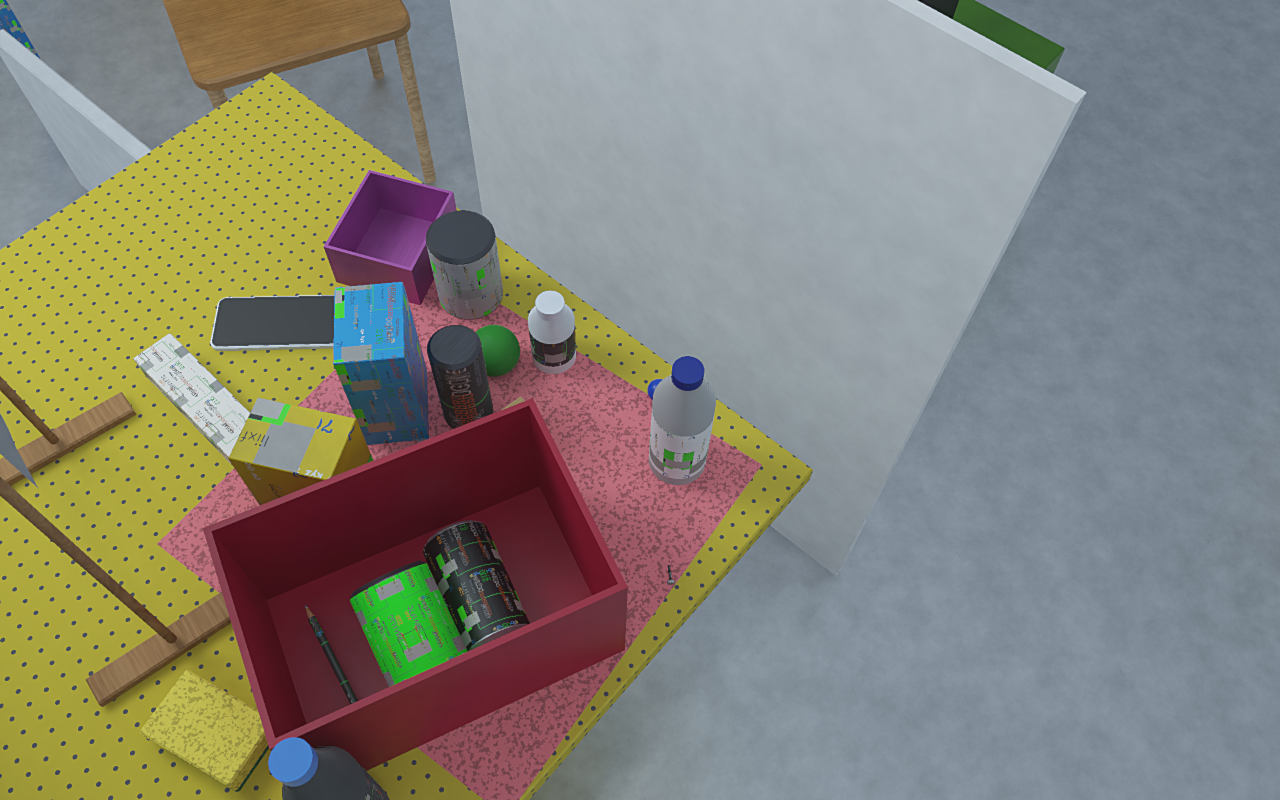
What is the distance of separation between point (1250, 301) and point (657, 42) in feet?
5.697

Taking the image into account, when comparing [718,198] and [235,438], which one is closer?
[235,438]

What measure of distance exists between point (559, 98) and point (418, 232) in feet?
1.399

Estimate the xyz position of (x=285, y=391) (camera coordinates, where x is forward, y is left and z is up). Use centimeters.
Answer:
(115.6, 38.7, 0.9)

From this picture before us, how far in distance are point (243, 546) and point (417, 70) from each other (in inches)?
80.00

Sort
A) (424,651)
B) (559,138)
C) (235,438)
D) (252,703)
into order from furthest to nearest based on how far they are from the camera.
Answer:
(559,138) > (235,438) > (252,703) > (424,651)

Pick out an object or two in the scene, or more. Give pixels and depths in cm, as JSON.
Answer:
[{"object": "phone", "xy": [274, 323], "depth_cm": 119.1}, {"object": "bottle", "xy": [681, 423], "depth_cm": 100.1}]

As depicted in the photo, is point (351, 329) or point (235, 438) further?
point (235, 438)

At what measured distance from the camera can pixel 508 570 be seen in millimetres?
1055

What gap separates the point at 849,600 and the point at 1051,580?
0.398m

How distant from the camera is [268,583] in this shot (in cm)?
100.7

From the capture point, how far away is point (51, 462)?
1102mm

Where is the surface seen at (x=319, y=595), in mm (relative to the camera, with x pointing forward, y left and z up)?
(1036, 313, -191)

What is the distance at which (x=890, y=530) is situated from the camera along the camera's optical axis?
2089 mm

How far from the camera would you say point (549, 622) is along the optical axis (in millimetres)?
856

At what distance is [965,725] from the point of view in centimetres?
190.0

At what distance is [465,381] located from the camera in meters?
1.045

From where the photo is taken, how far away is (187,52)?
6.770 ft
